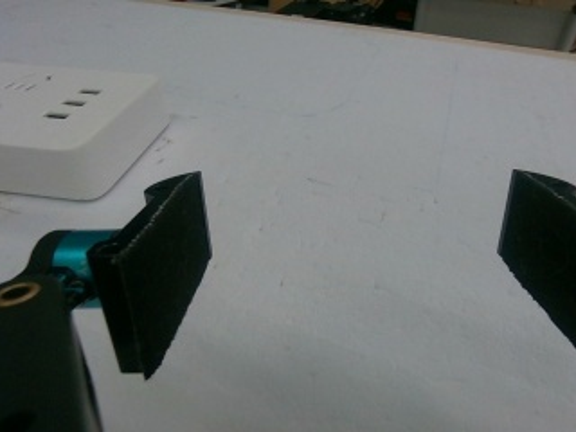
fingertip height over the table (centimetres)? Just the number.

4.5

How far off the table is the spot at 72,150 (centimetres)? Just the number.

2.9

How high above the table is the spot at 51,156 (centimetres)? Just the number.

2.6

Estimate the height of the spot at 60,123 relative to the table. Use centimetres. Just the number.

3.0

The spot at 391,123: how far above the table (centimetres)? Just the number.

0.0

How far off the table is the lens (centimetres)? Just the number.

12.4

